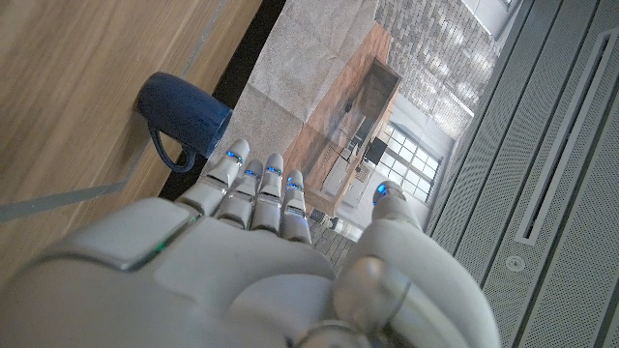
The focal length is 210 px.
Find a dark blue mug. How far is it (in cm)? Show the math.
Position in the image: (184, 112)
Edges: (157, 152), (196, 87)
Span in pixels = √((196 - 157)² + (152 - 87)²) = 76 px
Actual span ≈ 10.6 cm
Distance = focal length · actual span / span in pixels = 210 · 10.6 / 76 = 29.3 cm
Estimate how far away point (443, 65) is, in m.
0.790
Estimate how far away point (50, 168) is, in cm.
20.7
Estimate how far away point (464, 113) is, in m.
0.838
